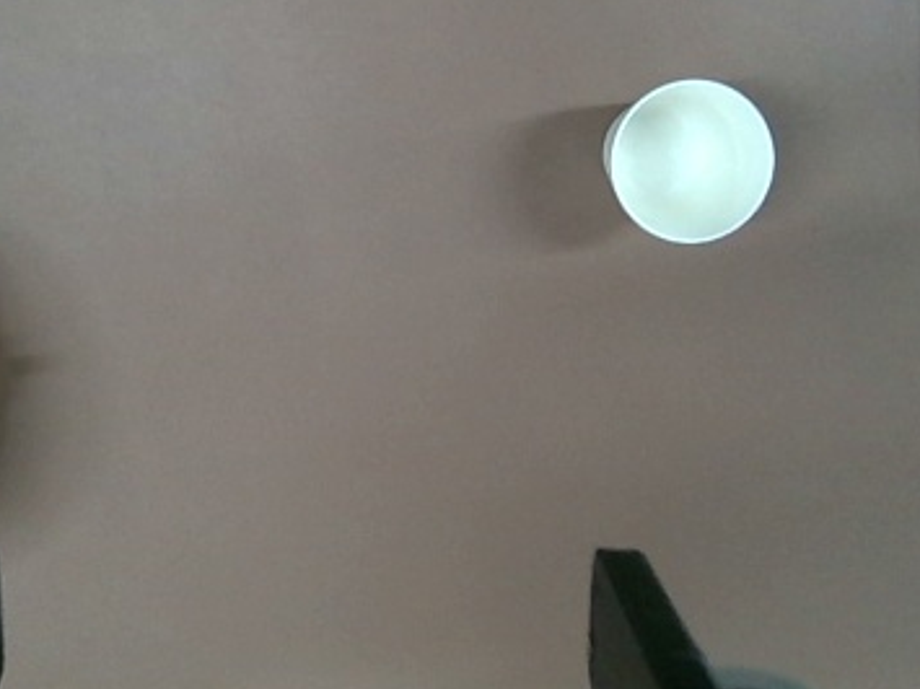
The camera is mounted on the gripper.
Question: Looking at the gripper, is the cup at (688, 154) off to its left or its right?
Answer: right

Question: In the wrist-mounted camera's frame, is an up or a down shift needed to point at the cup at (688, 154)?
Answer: up

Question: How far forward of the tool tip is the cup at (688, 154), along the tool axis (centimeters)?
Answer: 39.8 centimetres

